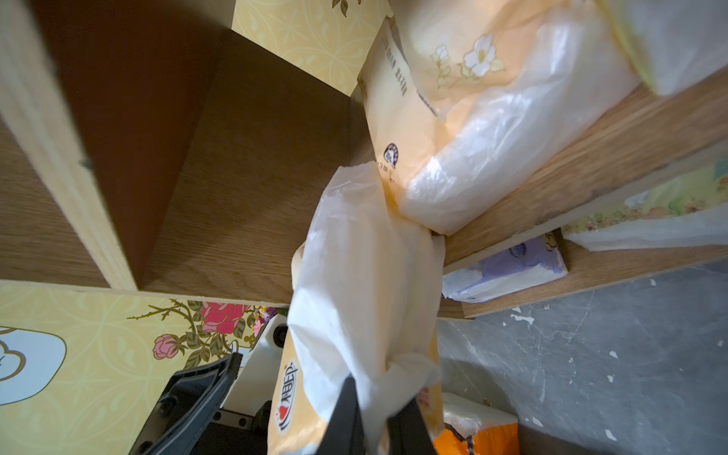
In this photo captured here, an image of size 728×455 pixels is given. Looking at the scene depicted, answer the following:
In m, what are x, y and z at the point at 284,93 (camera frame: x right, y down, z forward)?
(-0.093, -0.135, 0.271)

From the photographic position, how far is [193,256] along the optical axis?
169mm

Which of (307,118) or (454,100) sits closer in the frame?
(454,100)

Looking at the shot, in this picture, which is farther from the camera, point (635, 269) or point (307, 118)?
point (307, 118)

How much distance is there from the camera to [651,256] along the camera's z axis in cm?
18.7

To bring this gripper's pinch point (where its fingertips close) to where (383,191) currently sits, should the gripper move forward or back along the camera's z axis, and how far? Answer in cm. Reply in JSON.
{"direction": "forward", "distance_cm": 3.2}

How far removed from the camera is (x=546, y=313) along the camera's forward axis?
253 millimetres

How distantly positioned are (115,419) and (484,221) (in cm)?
71.3

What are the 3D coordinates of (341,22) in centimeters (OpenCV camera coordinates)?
(-5.7, -35.3, 46.7)

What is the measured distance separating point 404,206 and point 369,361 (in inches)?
2.60

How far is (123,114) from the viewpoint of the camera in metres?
0.08

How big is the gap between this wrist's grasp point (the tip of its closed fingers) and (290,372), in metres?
0.03

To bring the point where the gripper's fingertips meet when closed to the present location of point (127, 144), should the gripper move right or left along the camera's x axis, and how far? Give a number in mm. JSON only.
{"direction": "left", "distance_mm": 83}

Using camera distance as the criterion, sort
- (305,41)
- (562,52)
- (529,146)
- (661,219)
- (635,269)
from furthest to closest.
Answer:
1. (305,41)
2. (635,269)
3. (661,219)
4. (529,146)
5. (562,52)

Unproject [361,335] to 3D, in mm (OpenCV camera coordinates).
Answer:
(-3, 30, 78)

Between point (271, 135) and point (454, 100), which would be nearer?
point (454, 100)

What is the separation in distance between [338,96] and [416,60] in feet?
0.76

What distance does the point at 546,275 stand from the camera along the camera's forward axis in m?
0.21

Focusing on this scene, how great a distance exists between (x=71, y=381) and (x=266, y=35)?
0.69m

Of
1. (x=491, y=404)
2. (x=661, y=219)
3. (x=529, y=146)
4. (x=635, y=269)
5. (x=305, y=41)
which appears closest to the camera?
(x=529, y=146)

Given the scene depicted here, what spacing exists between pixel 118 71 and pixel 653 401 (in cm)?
33.5

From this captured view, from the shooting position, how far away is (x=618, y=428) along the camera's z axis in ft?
0.64

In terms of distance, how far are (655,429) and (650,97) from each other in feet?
0.73

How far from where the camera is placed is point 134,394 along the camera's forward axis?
0.49 meters

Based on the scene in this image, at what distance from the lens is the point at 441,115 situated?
10.3cm

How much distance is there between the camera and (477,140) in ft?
0.31

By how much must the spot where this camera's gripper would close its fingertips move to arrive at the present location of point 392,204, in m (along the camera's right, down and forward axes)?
(0.009, -0.061, 0.028)
